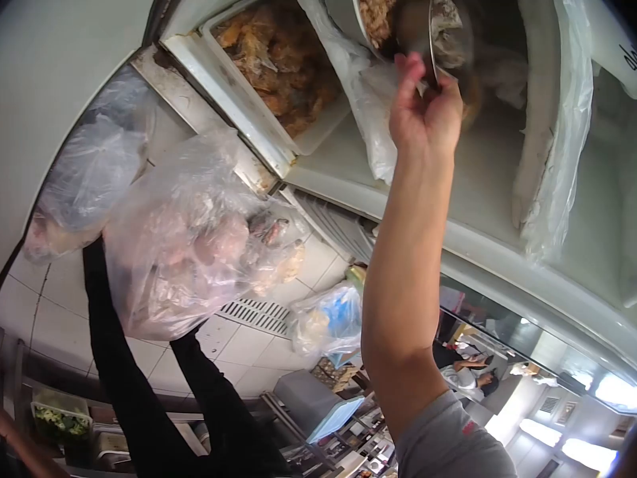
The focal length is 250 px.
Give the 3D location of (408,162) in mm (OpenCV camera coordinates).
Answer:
(86, -72, 214)

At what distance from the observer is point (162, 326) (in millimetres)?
599

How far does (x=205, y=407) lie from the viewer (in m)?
0.539

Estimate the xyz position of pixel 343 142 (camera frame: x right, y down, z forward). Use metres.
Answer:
(0.061, -0.230, 0.555)

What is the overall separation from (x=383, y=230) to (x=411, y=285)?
0.064 meters

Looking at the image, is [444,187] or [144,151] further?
[144,151]

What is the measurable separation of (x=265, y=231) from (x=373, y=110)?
2.138 feet

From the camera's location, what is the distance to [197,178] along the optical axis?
1.567 ft

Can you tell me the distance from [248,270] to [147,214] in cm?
47.4

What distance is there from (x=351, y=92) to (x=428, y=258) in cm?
23.7

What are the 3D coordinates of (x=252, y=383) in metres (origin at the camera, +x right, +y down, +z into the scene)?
(-0.443, 0.997, 1.432)

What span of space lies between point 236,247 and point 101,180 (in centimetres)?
48.8

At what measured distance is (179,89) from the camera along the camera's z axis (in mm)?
425

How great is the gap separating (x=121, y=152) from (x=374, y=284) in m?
0.581

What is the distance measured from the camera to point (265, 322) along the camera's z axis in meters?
1.282

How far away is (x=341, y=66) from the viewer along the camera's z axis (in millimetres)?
258

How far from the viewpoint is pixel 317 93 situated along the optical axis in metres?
0.498

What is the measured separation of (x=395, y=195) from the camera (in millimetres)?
229

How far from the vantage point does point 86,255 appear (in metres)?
0.476
